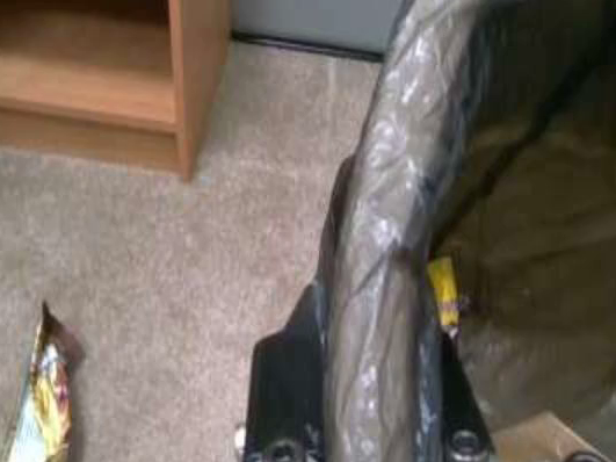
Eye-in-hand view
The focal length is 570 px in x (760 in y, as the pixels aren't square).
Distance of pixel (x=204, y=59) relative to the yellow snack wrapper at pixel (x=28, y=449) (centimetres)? 46.2 cm
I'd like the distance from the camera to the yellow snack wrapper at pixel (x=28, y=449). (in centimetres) 52.8 cm
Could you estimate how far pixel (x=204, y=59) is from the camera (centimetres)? 82.3 cm
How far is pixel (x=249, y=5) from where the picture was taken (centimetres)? 100.9 cm
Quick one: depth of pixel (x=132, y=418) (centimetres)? 56.2 cm
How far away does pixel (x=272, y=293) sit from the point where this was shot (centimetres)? 68.5 cm
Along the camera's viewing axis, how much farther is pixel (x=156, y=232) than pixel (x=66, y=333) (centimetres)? 11.3 cm
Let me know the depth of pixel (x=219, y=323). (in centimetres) 64.9 cm
